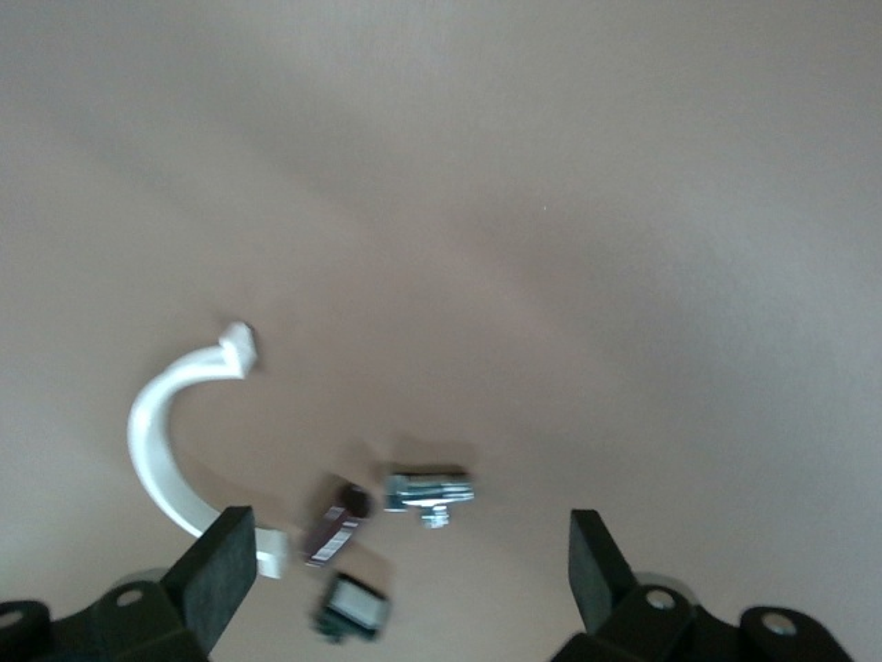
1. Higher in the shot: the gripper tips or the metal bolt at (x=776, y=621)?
In the shot, the gripper tips appear higher than the metal bolt at (x=776, y=621).
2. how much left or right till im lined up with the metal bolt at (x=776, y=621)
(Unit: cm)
7.0 cm to the right or so.
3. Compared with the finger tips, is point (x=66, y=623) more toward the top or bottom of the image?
Point (x=66, y=623) is closer to the bottom edge than the finger tips.
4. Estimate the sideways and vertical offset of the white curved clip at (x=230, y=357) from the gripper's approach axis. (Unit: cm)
Move 12.5 cm to the left and 3.4 cm up.
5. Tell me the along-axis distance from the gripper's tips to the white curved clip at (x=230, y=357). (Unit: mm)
Around 174 mm to go.
